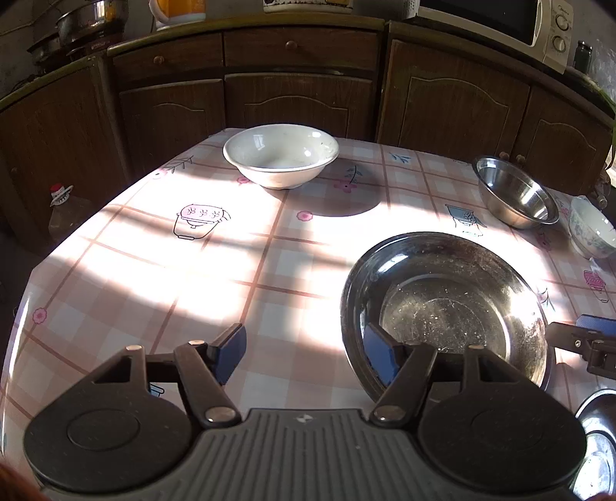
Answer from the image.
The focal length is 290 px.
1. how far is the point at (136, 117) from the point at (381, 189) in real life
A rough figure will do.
Approximately 777 millimeters.
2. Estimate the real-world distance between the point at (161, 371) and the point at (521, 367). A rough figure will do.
Approximately 283 millimeters.
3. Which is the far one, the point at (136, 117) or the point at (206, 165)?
The point at (136, 117).
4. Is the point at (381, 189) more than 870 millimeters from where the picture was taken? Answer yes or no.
No.
